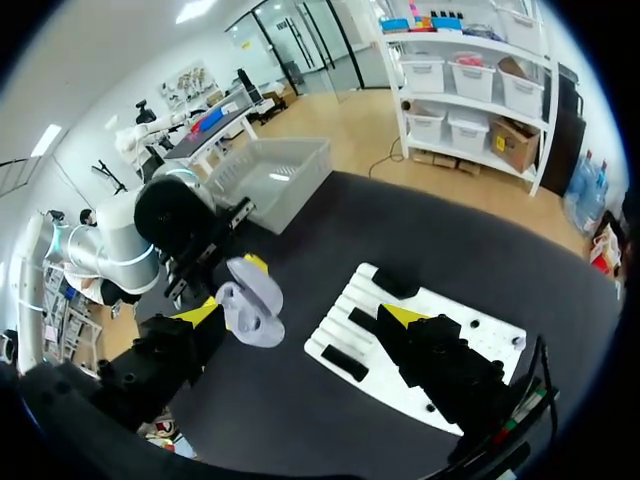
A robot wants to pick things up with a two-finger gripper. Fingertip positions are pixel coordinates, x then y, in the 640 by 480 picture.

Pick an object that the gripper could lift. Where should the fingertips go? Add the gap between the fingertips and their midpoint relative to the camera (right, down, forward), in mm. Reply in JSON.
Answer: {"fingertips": [[337, 376], [356, 350]], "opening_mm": 42, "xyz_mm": [50, 165, 228]}

